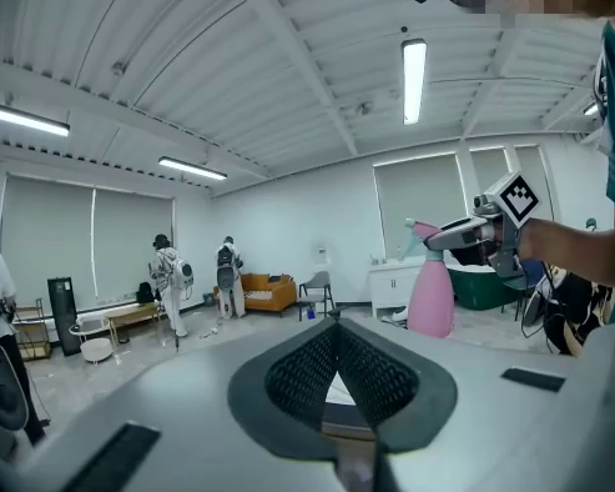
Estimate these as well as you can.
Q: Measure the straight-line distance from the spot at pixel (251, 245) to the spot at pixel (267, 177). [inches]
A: 63.7 inches
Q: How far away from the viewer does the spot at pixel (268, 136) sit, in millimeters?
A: 2707 millimeters
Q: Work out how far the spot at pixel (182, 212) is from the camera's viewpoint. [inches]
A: 170.9 inches
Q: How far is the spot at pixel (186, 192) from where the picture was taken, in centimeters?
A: 439.5 centimeters
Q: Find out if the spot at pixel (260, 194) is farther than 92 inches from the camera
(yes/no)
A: yes
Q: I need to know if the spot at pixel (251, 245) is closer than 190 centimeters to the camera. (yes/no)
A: no
